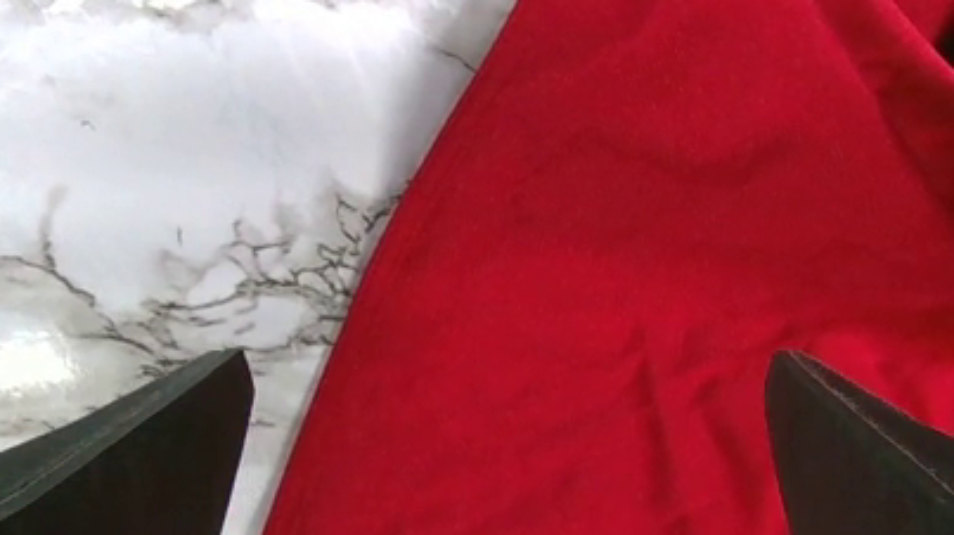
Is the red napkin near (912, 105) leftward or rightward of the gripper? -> Right.
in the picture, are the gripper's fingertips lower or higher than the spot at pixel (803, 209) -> Lower.
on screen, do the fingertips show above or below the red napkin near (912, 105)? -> Below.
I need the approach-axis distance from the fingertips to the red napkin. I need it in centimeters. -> 11.9 cm.
